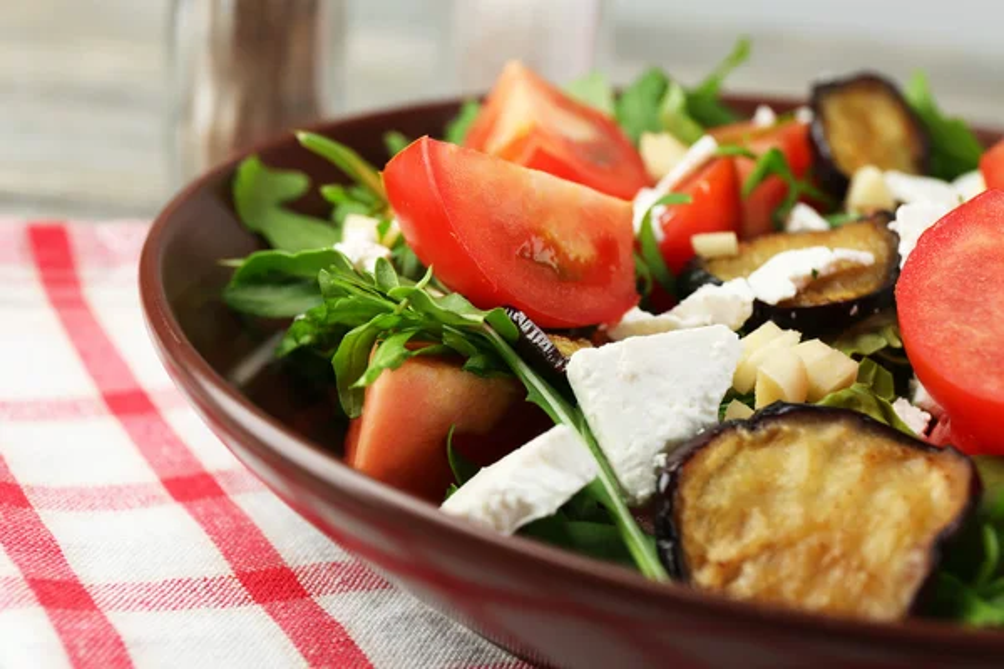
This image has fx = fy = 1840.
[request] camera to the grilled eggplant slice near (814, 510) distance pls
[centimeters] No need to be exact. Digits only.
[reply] 30
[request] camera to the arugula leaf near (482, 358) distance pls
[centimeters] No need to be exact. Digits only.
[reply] 34
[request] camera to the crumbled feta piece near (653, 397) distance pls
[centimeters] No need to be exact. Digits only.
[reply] 33
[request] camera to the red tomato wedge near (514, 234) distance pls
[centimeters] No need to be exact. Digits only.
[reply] 36
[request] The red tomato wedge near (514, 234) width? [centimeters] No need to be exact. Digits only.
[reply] 3
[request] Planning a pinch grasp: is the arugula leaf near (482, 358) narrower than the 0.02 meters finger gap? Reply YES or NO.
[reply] NO
